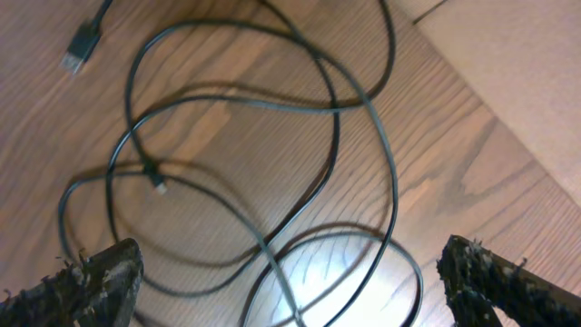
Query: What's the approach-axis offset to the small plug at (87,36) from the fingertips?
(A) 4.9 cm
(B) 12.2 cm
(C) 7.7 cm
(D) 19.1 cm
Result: (D) 19.1 cm
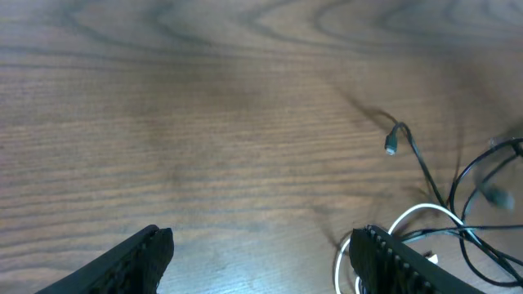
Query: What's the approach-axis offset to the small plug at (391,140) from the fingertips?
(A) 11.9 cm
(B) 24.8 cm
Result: (B) 24.8 cm
